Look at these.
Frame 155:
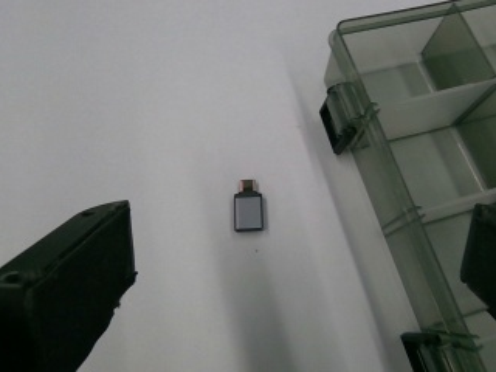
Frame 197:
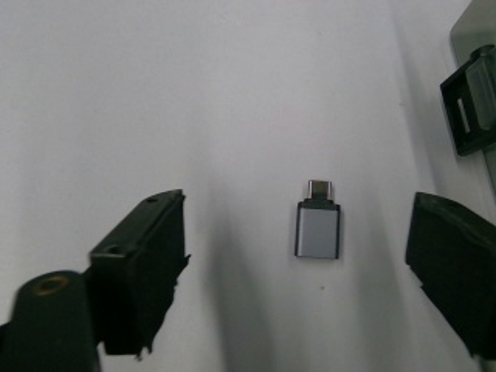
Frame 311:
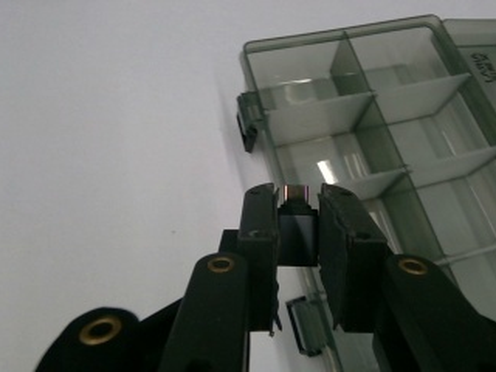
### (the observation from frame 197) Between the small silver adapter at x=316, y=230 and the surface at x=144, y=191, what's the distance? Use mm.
Approx. 64 mm.

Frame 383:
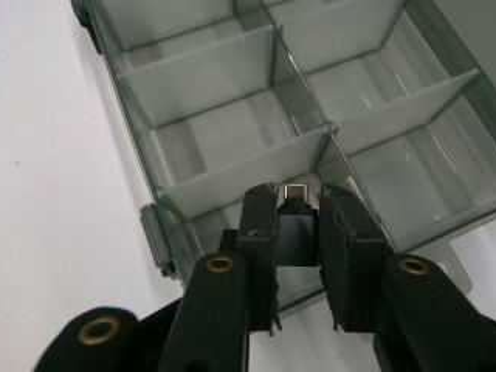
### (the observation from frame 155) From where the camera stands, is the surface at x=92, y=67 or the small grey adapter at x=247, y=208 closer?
The small grey adapter at x=247, y=208.

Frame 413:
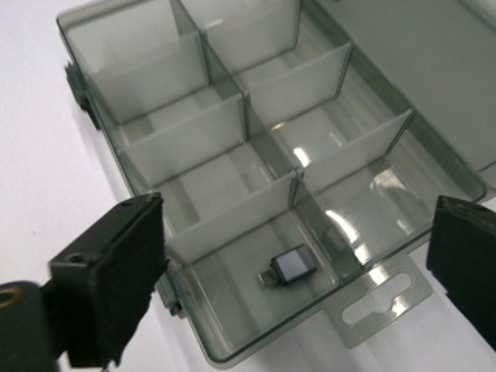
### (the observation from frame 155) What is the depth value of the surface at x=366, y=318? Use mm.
Approx. 155 mm.

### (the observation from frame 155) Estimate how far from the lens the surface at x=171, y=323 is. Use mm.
Approx. 158 mm.

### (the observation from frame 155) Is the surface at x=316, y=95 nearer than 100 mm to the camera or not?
No.

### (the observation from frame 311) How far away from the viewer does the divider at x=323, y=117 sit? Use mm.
Approx. 196 mm.

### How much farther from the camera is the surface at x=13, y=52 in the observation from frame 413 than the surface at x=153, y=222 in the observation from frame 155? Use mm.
65 mm.

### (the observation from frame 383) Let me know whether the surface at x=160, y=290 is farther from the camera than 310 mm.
No.

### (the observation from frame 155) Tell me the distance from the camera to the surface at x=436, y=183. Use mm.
Approx. 175 mm.

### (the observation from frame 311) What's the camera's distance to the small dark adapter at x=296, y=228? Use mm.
Approx. 92 mm.

